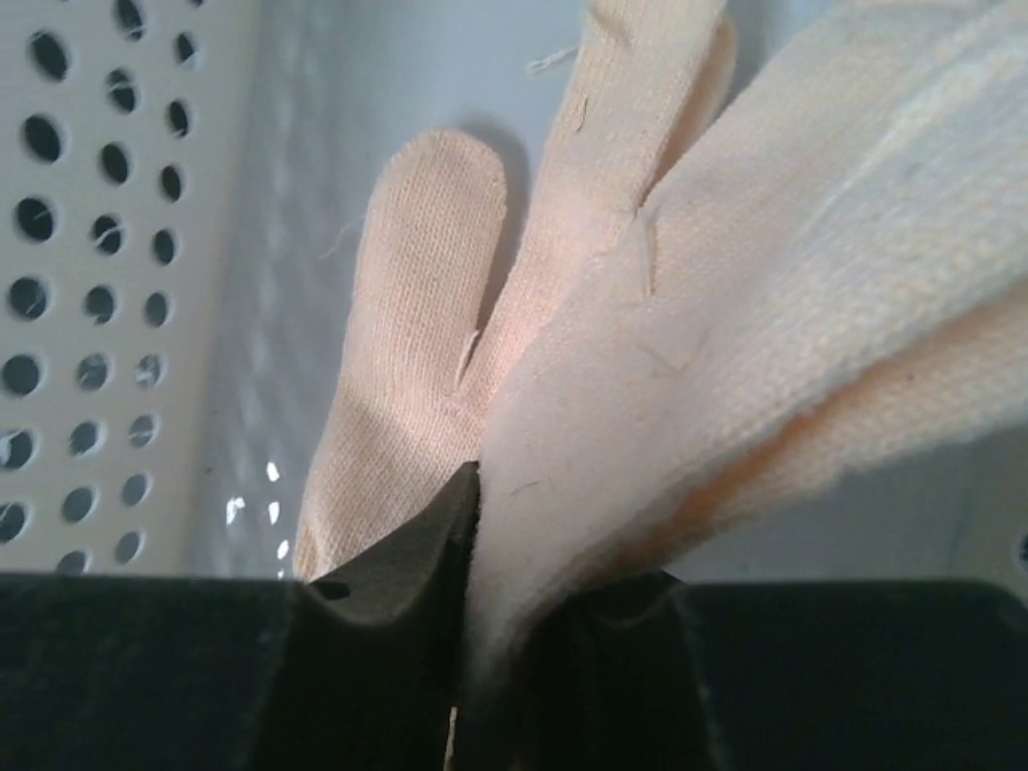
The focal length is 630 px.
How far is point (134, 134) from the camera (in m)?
0.13
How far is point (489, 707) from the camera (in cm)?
8.5
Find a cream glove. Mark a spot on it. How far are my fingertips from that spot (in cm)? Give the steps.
Where the fingertips would meet: at (504, 475), depth: about 14.9 cm
Cream glove: at (415, 389), depth: about 14.7 cm
Forward = object depth - fingertip depth = 14.7 - 14.9 = -0.2 cm
Right of the fingertips: about -2.1 cm
Down from the fingertips: about -2.0 cm
Total distance = sqrt(forward^2 + right^2 + down^2) = sqrt((-0.2)^2 + (-2.1)^2 + (-2.0)^2) = 2.9 cm
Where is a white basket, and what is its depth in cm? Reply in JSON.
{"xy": [259, 113], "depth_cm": 16.2}
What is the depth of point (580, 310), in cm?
13.3
